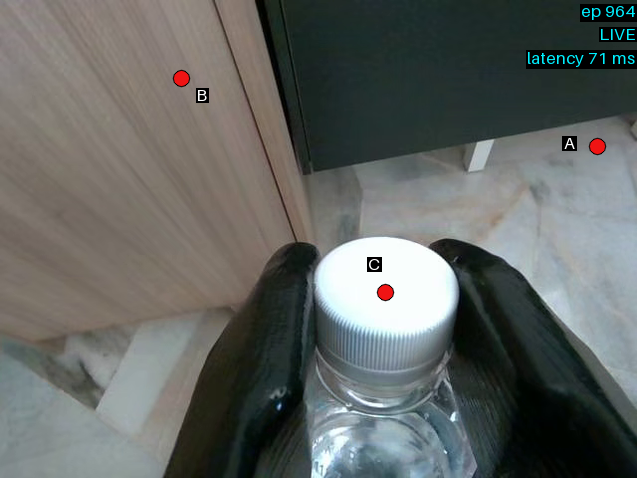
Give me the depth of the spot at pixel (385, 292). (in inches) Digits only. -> 2.9
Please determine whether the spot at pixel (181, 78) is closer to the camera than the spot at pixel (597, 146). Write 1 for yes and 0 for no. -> 1
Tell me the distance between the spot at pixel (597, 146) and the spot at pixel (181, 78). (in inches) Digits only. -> 37.8
